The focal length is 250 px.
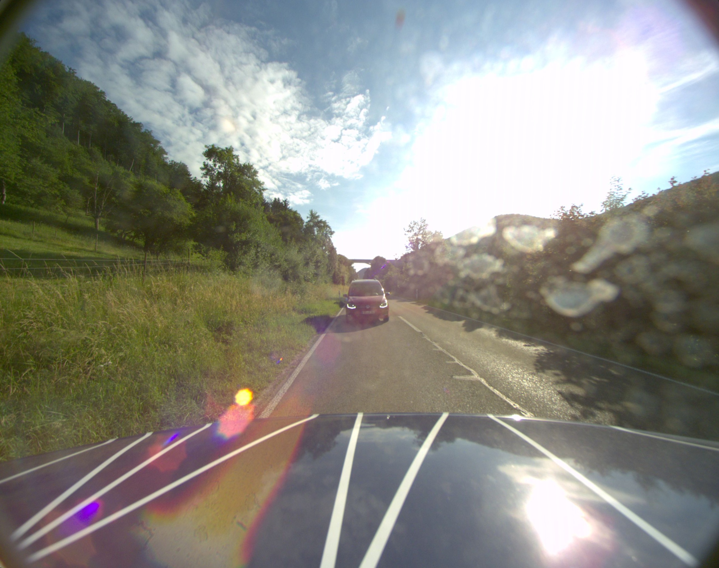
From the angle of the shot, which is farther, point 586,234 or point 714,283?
point 586,234

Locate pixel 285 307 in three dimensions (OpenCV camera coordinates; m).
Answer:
(-3.31, 0.93, 11.05)

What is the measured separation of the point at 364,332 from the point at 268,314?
3575mm

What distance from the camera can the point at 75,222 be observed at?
29.8m

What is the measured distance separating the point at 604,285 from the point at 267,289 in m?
13.7

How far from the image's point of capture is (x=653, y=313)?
7.77 m

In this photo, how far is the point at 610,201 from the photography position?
877 centimetres

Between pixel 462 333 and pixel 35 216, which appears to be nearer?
pixel 462 333

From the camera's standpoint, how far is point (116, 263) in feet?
44.1

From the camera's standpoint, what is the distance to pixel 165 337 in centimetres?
509

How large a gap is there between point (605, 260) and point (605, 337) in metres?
3.95

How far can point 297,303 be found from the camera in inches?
562

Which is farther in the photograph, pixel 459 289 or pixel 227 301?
pixel 459 289

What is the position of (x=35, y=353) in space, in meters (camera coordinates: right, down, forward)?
(-4.52, 0.93, 3.51)

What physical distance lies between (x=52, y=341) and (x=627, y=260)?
1237 cm

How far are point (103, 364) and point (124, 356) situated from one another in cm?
37

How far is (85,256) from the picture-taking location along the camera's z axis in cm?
1357

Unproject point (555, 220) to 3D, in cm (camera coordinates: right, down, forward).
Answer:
(698, -237, 907)

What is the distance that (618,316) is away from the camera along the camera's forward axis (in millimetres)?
9519

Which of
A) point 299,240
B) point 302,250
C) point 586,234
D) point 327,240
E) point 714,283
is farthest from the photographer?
point 327,240

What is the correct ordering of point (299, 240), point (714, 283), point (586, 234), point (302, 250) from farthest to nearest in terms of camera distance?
1. point (302, 250)
2. point (299, 240)
3. point (586, 234)
4. point (714, 283)

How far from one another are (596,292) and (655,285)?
1972 millimetres

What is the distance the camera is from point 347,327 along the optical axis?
9.97m
